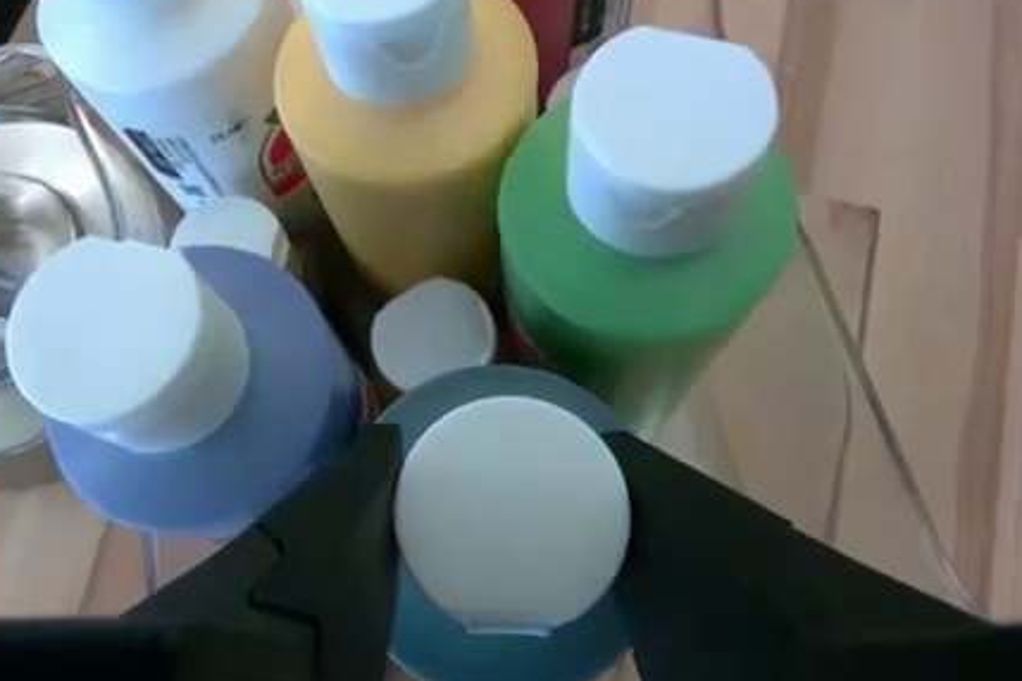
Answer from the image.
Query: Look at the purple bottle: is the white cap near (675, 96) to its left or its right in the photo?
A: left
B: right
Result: B
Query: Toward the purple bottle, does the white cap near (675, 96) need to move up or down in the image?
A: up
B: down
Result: B
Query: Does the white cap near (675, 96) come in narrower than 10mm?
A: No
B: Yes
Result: A
